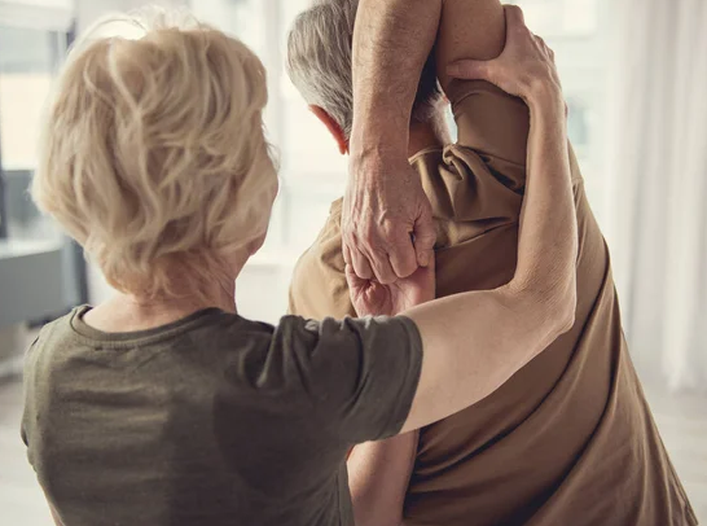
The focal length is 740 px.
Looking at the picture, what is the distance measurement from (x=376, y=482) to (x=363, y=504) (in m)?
0.04

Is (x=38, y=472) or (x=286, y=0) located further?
(x=286, y=0)

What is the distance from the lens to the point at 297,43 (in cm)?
107

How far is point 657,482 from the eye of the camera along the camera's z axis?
1042 mm

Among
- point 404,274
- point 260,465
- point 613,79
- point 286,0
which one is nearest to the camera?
point 260,465

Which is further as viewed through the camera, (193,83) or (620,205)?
(620,205)

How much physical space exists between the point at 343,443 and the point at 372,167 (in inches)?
14.6

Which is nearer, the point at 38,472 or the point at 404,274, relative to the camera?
the point at 38,472

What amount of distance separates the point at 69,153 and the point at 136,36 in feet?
0.44

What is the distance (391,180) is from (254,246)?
207 millimetres

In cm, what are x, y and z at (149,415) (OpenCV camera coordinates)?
(-18, 14, 66)

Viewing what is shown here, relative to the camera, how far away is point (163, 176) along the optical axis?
69 cm

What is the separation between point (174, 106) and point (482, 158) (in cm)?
41

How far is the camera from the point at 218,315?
0.70m

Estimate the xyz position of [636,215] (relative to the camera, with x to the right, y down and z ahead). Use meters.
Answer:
(1.56, -0.26, 4.08)

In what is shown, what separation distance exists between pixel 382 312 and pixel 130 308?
0.36 meters

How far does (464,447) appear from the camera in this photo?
98 centimetres

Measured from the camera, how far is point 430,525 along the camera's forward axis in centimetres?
102

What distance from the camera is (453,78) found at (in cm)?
97

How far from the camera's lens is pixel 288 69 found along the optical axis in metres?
1.12

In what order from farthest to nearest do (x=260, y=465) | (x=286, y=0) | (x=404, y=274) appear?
(x=286, y=0)
(x=404, y=274)
(x=260, y=465)

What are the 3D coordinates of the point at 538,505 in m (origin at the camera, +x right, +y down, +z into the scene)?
(0.25, 0.32, 0.99)

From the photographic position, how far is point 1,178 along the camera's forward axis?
4956mm
